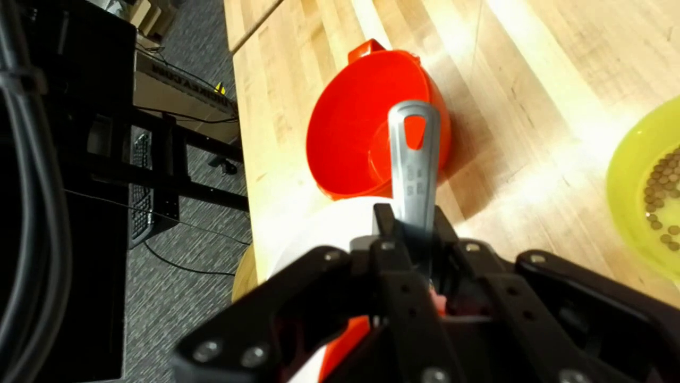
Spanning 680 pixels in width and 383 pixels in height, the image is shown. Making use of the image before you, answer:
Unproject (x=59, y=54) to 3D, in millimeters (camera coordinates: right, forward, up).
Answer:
(-928, 1289, 452)

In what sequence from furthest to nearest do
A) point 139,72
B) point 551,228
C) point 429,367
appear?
point 139,72 → point 551,228 → point 429,367

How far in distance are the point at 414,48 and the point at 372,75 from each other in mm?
88

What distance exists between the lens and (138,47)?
1.624m

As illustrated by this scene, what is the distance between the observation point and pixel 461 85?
1.240 feet

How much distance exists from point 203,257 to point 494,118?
1.942 m

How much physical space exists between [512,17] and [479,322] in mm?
355

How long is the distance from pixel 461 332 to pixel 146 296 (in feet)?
8.568

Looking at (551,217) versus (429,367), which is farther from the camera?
(551,217)

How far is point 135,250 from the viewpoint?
2.587 metres

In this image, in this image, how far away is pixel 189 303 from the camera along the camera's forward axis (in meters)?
1.997

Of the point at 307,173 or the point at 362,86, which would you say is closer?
the point at 362,86

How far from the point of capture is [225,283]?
1.835 m

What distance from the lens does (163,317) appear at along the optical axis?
2.134m

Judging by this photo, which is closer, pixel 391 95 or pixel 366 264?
pixel 366 264

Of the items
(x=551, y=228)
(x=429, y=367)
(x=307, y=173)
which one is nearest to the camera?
(x=429, y=367)

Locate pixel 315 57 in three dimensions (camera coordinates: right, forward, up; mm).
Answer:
(-34, 542, 186)

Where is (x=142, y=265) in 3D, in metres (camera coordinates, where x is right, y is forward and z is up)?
(-1.260, 2.476, -0.472)

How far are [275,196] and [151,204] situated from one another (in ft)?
2.949

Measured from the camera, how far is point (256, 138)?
1.921 feet

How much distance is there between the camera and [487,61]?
368mm

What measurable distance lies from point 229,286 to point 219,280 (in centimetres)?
9.8

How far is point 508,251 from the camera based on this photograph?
1.015ft
